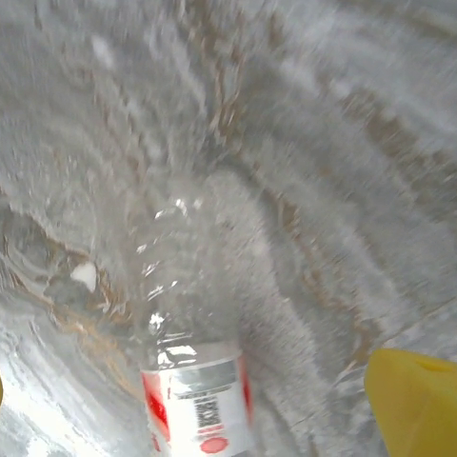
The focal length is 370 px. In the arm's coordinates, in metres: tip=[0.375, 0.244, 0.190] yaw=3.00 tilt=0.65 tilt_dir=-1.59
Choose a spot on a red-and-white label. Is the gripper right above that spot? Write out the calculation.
Red-and-white label: at (198, 404)
Spot straight below the gripper: (201, 335)
Gap right in the picture ≈ -0.003 m
Gap up in the picture ≈ -0.034 m
Picture right, in the arm's axes = (cos(yaw), sin(yaw)) = (cos(3.00), sin(3.00)) = (-0.990, 0.141)
Picture up, in the arm's axes = (-sin(yaw), cos(yaw)) = (-0.141, -0.990)
Move = gap right × picture right + gap up × picture up = -0.003 × (-0.990, 0.141) + (-0.034) × (-0.141, -0.990) = (0.008, 0.033) m
Target = tip + move = (0.375, 0.244) + (0.008, 0.033) = (0.383, 0.277) m
Distance to move = √(0.008² + 0.033²) = 0.034 m
Lined up (within 0.02 m)? 0.034 ≥ 0.02, so no
